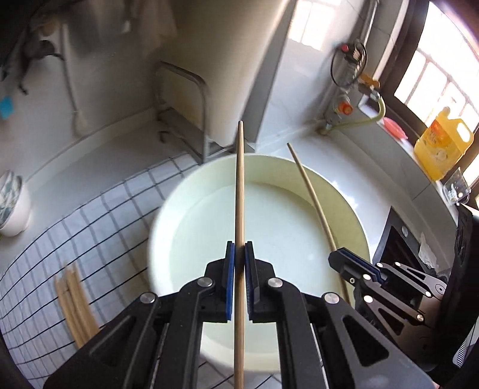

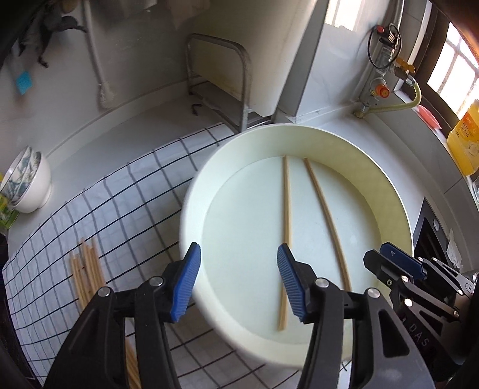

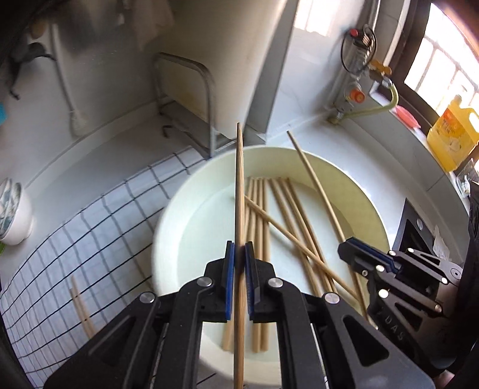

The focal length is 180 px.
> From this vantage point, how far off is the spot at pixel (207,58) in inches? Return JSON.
{"value_in": 7.4}
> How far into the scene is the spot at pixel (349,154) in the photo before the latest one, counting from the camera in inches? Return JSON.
{"value_in": 9.3}
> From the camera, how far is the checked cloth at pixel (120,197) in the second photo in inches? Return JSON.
{"value_in": 9.5}
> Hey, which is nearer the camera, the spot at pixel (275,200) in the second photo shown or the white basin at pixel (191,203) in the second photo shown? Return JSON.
{"value": "white basin at pixel (191,203) in the second photo shown"}
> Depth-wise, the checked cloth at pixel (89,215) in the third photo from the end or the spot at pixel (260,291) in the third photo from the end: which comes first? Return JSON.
{"value": "spot at pixel (260,291) in the third photo from the end"}
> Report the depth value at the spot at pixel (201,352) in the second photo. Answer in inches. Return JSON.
{"value_in": 6.2}
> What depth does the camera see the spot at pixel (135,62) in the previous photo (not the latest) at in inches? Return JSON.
{"value_in": 9.8}
